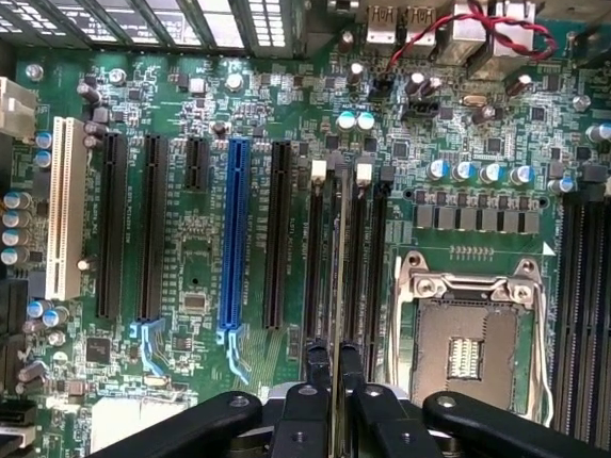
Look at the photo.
Operator: How much further away from here is pixel (x=556, y=334) than pixel (x=32, y=9) in centimeters?
Robot: 3.4
Operator: From this vantage point, how far off is the CPU socket at (x=475, y=337) in centimeters?
Robot: 20.5
Operator: Estimate the real-world distance between the CPU socket at (x=475, y=337) and pixel (x=32, y=9). (Unit: centimeters)
Robot: 24.6
Operator: Which one is more distant from the lens: pixel (x=594, y=78) or pixel (x=96, y=18)?
Robot: pixel (x=594, y=78)
Operator: Tell me if pixel (x=99, y=29) is beyond 10 centimetres from the camera. (yes/no)
Robot: yes
Operator: Estimate the camera's range to pixel (x=544, y=137). (Unit: centimeters)
Robot: 20.9
Operator: what is distance of pixel (x=29, y=410) to the camera
(Unit: centimeters)
Robot: 20.1
Operator: Roughly how far is pixel (x=594, y=78) from pixel (x=544, y=137) in the actual scene in centimeters?
Robot: 3.9
